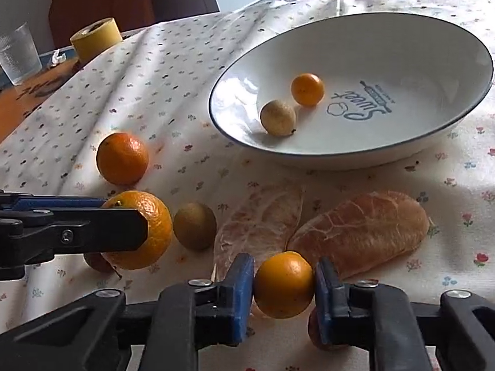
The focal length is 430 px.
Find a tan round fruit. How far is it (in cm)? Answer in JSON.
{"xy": [194, 222], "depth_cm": 24.0}
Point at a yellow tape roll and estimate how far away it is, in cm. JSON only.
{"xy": [102, 34], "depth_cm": 60.0}
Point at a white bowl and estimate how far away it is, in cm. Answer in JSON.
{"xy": [403, 78], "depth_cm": 32.8}
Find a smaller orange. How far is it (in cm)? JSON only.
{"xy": [308, 88], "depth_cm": 31.9}
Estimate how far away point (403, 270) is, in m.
0.203
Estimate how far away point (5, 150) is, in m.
0.443
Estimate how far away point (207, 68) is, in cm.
45.6
